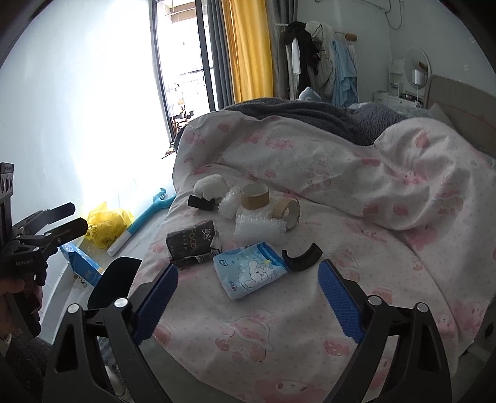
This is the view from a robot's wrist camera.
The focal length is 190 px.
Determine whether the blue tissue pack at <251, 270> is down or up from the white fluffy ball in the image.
down
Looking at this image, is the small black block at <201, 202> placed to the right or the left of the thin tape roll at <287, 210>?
left
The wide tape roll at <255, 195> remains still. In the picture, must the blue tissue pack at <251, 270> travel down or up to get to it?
up
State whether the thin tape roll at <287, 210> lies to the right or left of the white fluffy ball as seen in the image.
right
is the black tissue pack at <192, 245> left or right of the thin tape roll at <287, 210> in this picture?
left
